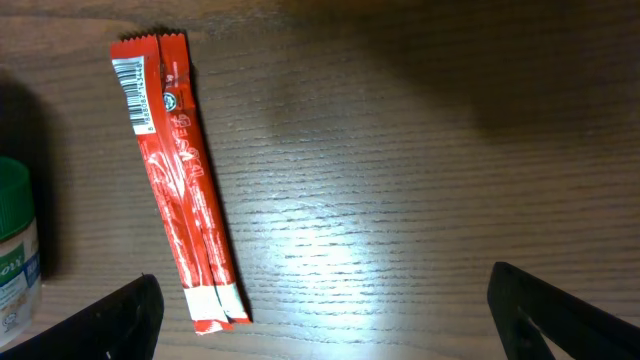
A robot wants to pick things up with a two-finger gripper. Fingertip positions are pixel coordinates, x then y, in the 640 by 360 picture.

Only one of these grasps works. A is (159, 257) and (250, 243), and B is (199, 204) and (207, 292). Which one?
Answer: A

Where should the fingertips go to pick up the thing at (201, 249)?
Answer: [[147, 207], [239, 200]]

